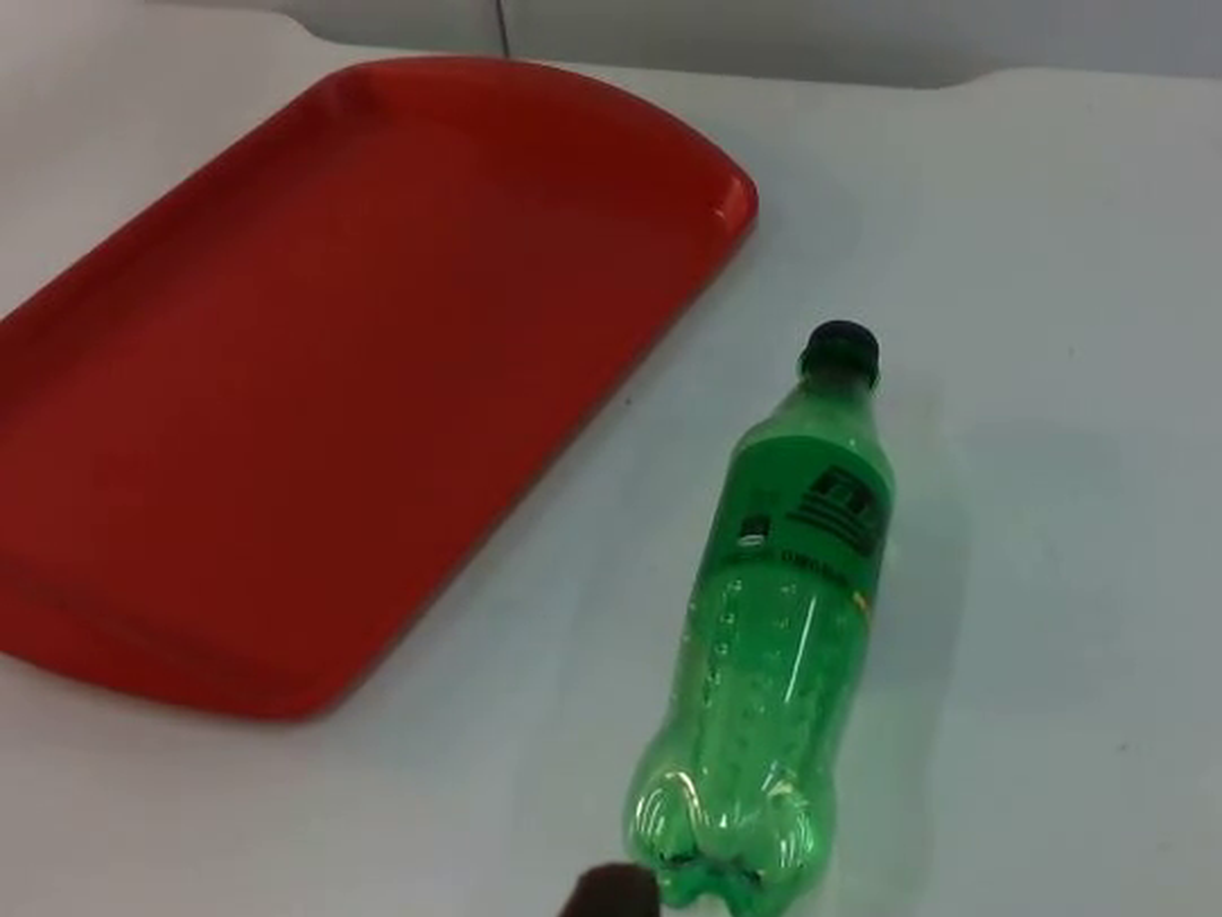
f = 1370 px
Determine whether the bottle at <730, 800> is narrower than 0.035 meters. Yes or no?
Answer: No.
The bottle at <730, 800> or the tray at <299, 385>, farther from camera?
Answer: The tray.
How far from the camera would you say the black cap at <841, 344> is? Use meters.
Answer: Approximately 0.530 meters.
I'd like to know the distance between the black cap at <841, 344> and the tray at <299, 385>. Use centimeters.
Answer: Approximately 23.2 centimeters.
